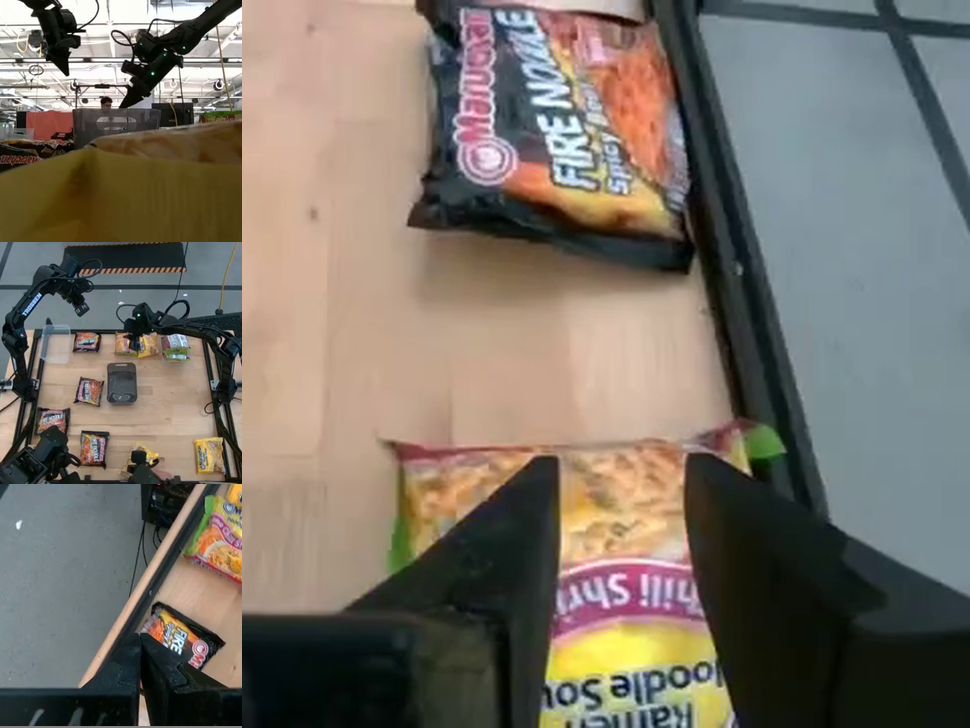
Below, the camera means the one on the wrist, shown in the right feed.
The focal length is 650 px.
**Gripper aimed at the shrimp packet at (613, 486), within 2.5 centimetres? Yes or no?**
No.

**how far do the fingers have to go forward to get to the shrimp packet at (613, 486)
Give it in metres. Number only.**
0.085

